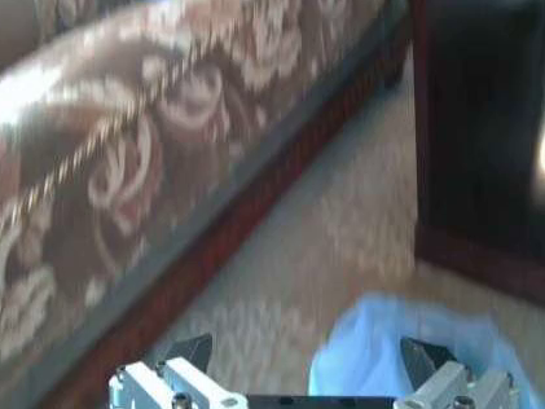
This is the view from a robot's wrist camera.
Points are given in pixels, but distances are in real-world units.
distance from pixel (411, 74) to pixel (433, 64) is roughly 78 centimetres
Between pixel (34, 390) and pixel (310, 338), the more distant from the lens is pixel (310, 338).
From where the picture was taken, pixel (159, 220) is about 71 centimetres away.
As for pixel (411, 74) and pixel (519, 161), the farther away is pixel (411, 74).
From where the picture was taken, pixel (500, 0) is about 64 centimetres away.
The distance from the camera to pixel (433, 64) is 73 centimetres.
